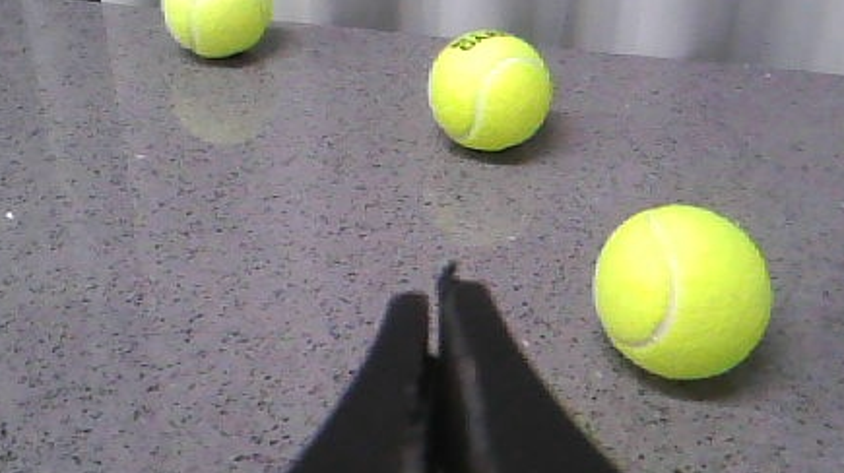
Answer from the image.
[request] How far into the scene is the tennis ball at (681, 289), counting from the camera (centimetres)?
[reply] Approx. 35.0 centimetres.
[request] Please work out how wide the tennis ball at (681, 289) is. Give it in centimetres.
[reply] Approx. 6.7 centimetres.
